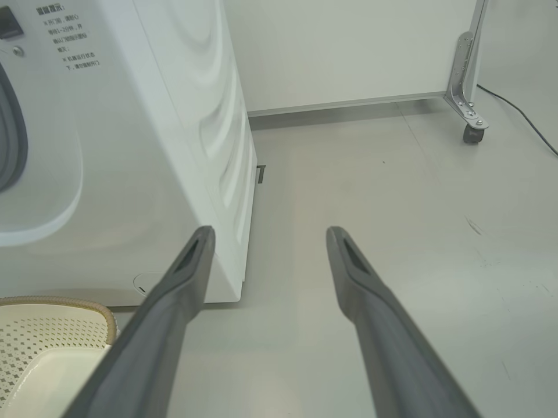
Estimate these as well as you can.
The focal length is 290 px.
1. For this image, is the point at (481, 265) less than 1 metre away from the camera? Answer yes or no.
Yes.
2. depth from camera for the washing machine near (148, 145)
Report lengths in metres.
0.261 metres.
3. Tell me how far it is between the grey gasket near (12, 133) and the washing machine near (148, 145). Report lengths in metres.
0.148 metres.
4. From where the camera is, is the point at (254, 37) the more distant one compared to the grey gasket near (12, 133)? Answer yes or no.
Yes.
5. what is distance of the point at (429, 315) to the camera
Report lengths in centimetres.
45.9 centimetres.
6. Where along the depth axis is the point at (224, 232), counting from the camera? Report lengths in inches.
16.7 inches.
